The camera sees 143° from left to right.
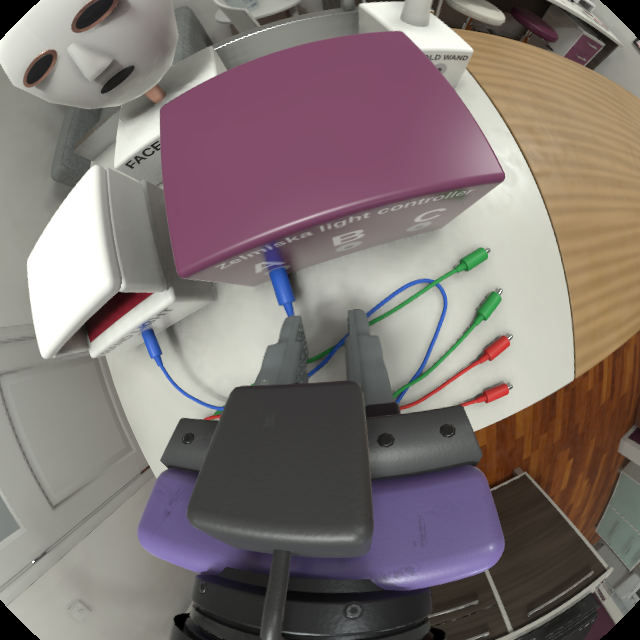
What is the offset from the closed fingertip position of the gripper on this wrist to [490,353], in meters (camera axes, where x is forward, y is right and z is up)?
(0.054, 0.163, -0.026)

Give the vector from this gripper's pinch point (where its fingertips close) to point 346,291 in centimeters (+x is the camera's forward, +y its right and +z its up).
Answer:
(7.8, 2.0, 3.4)

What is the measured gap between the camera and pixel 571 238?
7.81 inches

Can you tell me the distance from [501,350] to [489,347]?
0.014 meters

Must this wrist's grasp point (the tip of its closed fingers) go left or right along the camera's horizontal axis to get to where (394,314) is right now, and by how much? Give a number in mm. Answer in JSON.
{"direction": "right", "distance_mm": 65}

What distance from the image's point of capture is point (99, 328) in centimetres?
18.8

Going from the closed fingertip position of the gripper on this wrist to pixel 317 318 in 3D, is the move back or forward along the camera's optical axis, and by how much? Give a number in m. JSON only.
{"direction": "forward", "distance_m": 0.083}

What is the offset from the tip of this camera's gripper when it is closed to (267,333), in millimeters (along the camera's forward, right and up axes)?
(89, -56, -6)

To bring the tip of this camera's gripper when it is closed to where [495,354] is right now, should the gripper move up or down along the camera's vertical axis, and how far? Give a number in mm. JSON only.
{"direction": "down", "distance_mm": 27}

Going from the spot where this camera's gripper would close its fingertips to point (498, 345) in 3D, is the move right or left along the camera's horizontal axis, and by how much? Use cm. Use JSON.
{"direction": "right", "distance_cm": 17.3}

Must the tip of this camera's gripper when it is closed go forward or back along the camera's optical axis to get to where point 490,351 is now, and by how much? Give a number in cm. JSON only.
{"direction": "forward", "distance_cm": 5.4}

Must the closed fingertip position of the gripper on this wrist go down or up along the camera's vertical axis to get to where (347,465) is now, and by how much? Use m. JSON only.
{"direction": "down", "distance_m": 0.016}

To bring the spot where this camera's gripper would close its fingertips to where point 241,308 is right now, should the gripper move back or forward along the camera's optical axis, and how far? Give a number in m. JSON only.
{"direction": "forward", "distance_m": 0.090}

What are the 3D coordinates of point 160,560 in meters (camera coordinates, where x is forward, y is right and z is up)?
(0.710, -0.825, -1.243)

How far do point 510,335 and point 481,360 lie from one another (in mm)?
43

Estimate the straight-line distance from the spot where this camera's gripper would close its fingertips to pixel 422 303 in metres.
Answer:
0.119

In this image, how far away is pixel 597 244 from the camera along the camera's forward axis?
0.626ft

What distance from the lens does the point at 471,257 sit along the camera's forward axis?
20.7 centimetres

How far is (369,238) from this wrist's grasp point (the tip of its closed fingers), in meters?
0.081
